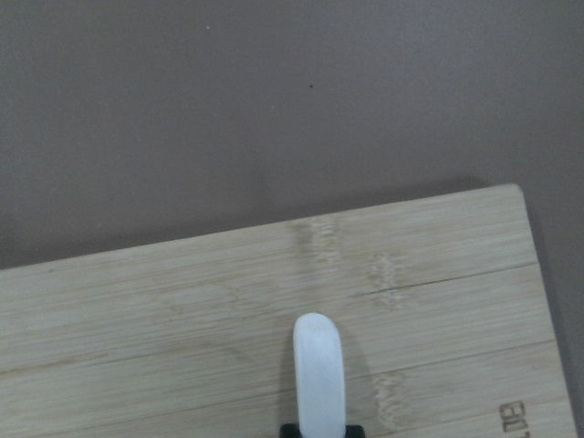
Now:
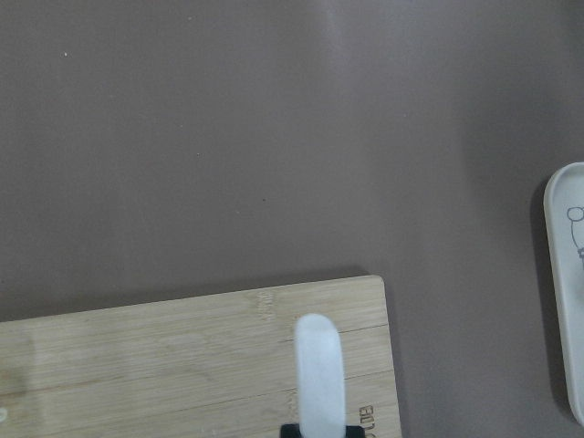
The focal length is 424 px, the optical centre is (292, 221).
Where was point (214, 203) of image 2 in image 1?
[236, 95]
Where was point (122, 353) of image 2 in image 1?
[105, 319]
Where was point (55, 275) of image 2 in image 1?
[18, 212]
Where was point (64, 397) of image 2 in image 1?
[24, 386]
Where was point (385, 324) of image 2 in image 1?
[532, 262]
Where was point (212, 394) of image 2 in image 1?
[246, 382]
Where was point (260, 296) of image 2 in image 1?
[313, 223]
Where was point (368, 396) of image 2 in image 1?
[514, 385]
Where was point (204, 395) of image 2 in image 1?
[235, 384]
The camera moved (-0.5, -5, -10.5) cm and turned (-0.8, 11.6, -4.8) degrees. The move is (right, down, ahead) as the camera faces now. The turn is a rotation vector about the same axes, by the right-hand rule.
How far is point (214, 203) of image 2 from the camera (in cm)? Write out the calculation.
Same point in image 1: (236, 95)
Lens distortion: small
Without the rotation = (236, 95) rotated by (0.8, -11.6, 4.8) degrees = (156, 74)
Parallax in y = 74 − 203 = -129 px
Pixels from centre = 74 − 221 = -147 px
Depth = (focal length × move down − pixels from centre × move ahead) / parallax = (424 × (-5) − (-147) × (-10.5)) / (-129) = (-2120 − 1543.5) / (-129) = -3663.5 / (-129) = 28.4 cm
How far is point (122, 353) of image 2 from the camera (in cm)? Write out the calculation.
Same point in image 1: (105, 319)
Lens distortion: small
Without the rotation = (105, 319) rotated by (0.8, -11.6, 4.8) degrees = (-17, 303)
Parallax in x = -17 − 122 = -139 px
Pixels from centre = -17 − 292 = -309 px
Depth = (focal length × move right − pixels from centre × move ahead) / parallax = (424 × (-0.5) − (-309) × (-10.5)) / (-139) = (-212 − 3244.5) / (-139) = -3456.5 / (-139) = 24.9 cm
